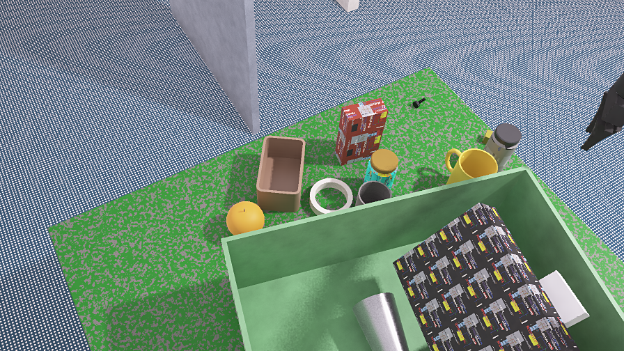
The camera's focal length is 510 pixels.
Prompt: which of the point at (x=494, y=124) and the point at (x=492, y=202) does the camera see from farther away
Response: The point at (x=494, y=124).

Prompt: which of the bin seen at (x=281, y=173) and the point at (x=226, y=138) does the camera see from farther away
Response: The point at (x=226, y=138).

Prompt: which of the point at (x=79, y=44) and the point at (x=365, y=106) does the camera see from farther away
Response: The point at (x=79, y=44).

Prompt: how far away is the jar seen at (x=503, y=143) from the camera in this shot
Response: About 45.1 inches.

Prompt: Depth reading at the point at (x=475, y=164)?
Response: About 46.4 inches.

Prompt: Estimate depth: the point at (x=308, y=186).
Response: About 46.8 inches.

